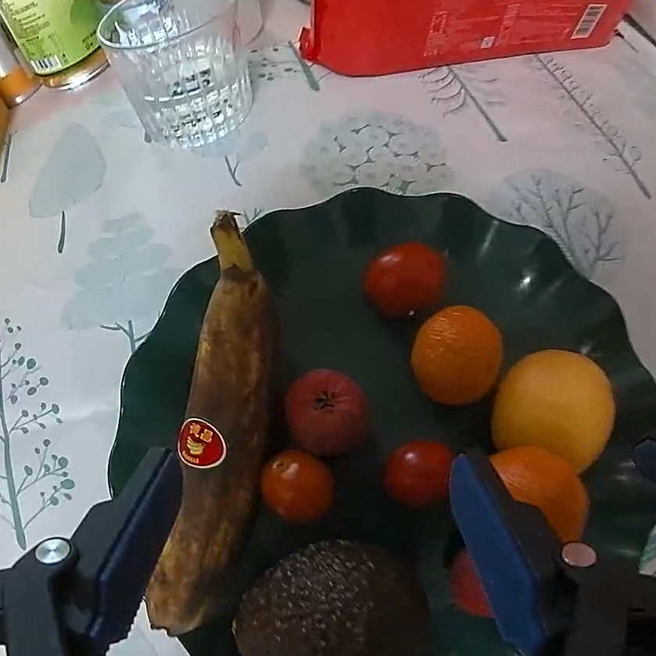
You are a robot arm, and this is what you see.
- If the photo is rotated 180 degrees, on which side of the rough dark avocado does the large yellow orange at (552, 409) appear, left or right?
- left
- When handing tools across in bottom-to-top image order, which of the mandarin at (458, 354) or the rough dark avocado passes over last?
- the mandarin
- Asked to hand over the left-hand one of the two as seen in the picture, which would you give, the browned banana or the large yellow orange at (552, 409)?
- the browned banana
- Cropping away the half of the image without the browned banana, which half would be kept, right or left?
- left
